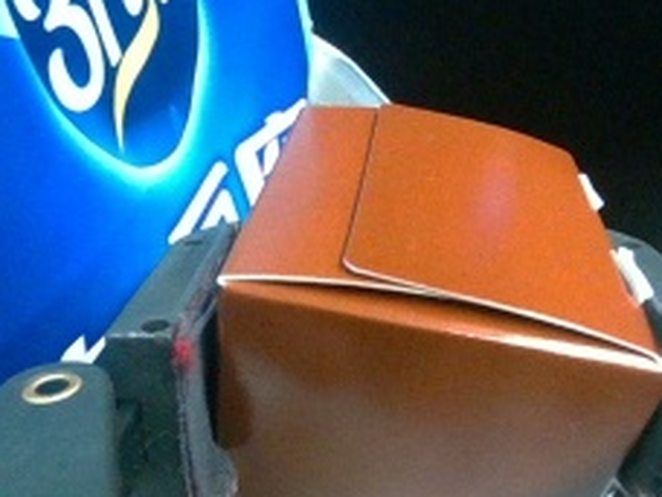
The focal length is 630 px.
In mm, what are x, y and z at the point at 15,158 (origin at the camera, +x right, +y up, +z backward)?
(-44, 12, -88)

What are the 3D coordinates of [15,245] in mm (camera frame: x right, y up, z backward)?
(-44, 0, -88)

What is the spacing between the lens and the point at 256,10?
16.1cm

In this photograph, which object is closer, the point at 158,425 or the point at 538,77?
the point at 158,425

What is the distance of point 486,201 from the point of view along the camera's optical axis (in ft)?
0.321

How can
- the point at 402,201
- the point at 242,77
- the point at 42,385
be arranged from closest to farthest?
1. the point at 42,385
2. the point at 402,201
3. the point at 242,77

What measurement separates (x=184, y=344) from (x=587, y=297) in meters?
0.051

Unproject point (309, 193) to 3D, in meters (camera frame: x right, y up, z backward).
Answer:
(-0.003, 0.008, -0.095)

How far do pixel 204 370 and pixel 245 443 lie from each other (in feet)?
0.042

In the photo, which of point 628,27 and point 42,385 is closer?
point 42,385

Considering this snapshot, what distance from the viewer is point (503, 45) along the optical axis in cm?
71.5

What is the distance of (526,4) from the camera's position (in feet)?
2.250

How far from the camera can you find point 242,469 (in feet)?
0.284

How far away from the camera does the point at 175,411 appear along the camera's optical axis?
7.6cm

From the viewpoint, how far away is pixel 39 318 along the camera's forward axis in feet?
0.304

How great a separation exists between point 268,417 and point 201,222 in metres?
0.069

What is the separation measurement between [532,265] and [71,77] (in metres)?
0.075

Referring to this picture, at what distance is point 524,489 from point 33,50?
92 mm

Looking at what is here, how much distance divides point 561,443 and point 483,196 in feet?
0.129

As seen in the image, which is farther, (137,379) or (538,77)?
(538,77)

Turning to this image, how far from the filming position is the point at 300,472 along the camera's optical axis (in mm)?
86

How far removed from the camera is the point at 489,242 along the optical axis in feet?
0.288

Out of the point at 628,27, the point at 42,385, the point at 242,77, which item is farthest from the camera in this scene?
the point at 628,27
